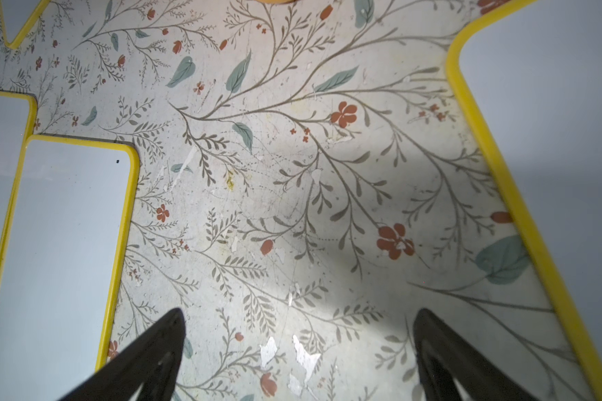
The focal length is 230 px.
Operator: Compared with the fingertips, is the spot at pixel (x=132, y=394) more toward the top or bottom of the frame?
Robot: bottom
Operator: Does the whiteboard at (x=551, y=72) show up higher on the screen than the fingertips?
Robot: yes
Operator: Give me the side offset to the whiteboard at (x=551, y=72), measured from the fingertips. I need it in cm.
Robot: right 11.8 cm
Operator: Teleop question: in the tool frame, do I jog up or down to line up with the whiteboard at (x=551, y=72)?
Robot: up
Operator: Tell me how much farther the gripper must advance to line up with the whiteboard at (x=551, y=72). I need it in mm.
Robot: approx. 60 mm
